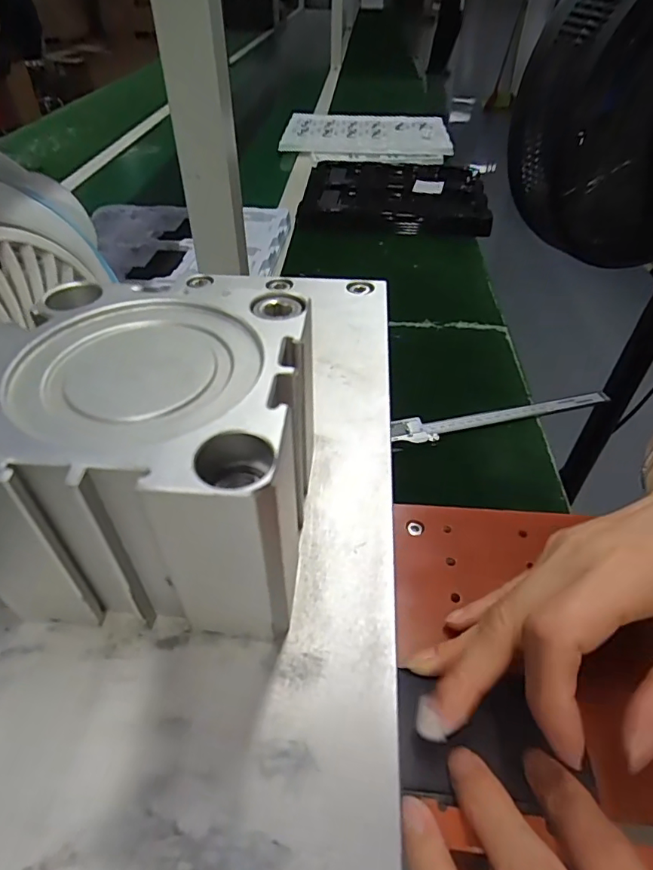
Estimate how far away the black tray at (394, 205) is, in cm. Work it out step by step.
Edge pixels: (298, 206), (491, 212)
Physical span ≈ 35.8 cm
Span in the image = √((491 - 298)² + (212 - 206)²) = 193 px
Focal length ≈ 510 px
Distance = focal length × physical span / span in the image = 510 × 35.8 / 193 = 94.6 cm
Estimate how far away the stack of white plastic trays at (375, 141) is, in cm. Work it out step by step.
Edge pixels: (280, 138), (451, 141)
Physical span ≈ 40.2 cm
Span in the image = √((451 - 280)² + (141 - 138)²) = 171 px
Distance = focal length × physical span / span in the image = 510 × 40.2 / 171 = 119.9 cm
